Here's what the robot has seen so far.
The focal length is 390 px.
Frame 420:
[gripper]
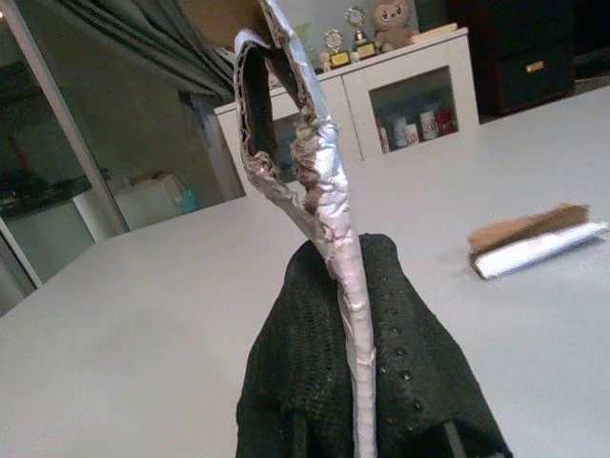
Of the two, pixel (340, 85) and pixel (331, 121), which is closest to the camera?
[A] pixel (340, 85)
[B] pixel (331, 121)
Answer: B
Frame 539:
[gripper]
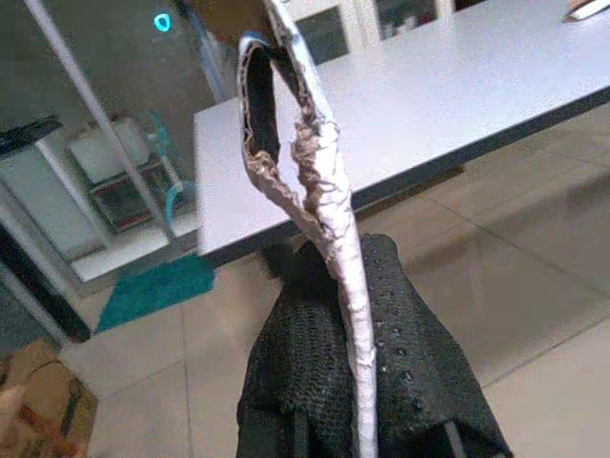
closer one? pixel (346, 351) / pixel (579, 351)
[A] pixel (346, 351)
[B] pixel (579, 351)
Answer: A
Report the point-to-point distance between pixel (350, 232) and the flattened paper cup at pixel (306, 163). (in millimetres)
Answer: 13 millimeters
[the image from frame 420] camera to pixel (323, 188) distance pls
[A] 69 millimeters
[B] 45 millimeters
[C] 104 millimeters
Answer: A
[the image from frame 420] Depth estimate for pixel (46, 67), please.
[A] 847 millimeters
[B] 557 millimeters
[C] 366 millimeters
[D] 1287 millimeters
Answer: D
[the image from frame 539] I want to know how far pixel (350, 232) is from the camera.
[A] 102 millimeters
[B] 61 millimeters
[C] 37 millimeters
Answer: B
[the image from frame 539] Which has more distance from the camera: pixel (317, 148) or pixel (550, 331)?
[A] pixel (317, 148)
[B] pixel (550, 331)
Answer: B
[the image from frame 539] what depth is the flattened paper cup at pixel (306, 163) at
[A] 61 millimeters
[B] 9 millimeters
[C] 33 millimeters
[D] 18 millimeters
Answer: A
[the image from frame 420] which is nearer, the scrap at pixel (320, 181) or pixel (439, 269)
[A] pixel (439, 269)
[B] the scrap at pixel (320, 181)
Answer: B
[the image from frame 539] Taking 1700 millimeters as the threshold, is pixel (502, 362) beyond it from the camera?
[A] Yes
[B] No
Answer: B
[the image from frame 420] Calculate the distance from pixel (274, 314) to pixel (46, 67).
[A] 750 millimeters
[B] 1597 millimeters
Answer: B
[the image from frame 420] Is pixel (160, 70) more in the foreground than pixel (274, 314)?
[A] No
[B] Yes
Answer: A
